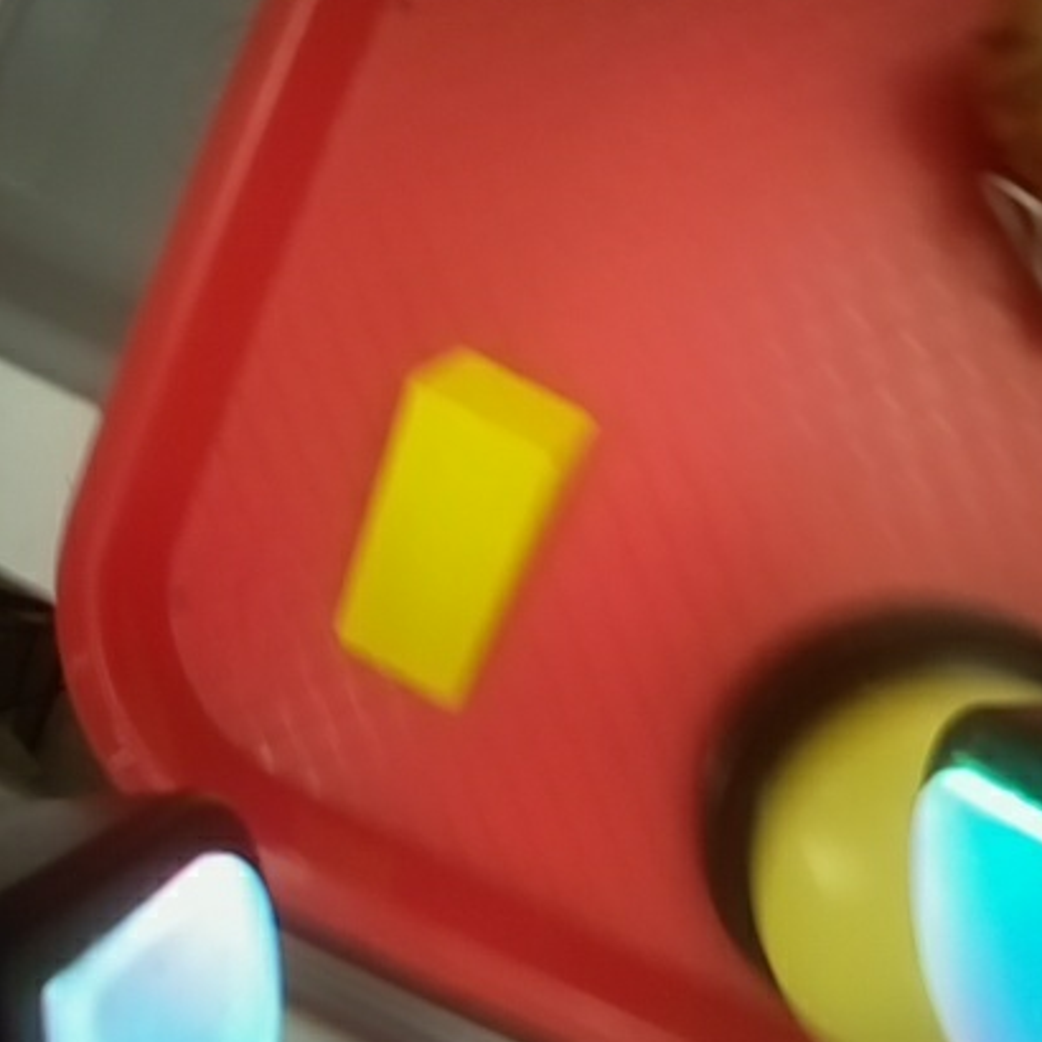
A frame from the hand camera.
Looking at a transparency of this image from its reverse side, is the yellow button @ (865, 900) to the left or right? Left
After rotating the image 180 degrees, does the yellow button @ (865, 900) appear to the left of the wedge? Yes
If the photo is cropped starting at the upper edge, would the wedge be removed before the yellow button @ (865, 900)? Yes
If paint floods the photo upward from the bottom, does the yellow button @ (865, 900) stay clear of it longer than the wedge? No
